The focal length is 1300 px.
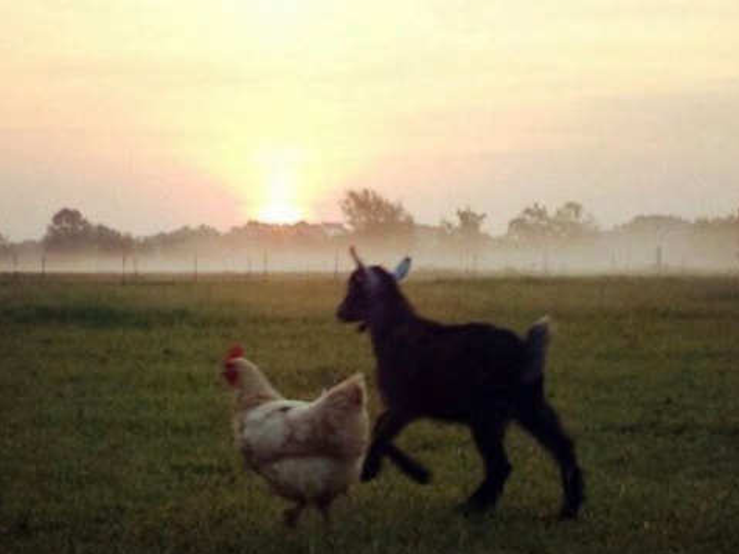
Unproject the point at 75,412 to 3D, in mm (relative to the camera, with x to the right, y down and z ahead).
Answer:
(-3849, 1767, 16927)

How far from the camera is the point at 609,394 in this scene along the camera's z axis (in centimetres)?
1893

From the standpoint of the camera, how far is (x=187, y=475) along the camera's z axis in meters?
12.5

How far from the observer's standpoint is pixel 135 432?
1528cm

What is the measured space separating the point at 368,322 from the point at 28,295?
1366 inches

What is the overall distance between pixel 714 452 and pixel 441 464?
3250 mm

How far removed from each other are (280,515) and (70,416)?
21.8 feet

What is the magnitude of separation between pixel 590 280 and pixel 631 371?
46982 mm

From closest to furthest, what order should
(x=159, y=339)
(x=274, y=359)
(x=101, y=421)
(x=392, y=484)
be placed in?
1. (x=392, y=484)
2. (x=101, y=421)
3. (x=274, y=359)
4. (x=159, y=339)

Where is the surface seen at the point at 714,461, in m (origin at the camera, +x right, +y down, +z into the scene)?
(3.66, 1.96, 13.78)

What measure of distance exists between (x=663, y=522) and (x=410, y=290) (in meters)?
41.4

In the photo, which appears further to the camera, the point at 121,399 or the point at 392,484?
the point at 121,399

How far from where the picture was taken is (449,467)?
515 inches

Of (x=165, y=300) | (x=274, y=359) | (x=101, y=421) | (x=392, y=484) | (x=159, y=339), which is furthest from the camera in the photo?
(x=165, y=300)

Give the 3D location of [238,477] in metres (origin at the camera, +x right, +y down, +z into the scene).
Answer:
(-1.26, 1.92, 12.40)

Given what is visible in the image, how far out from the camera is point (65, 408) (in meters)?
17.3

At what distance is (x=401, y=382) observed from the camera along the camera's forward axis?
10969 mm

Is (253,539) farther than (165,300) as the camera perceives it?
No

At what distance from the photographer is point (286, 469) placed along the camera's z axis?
30.9 feet

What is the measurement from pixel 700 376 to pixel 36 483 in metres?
12.7

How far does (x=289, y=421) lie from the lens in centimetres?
935

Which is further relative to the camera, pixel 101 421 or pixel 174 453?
pixel 101 421

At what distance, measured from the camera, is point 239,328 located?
1196 inches
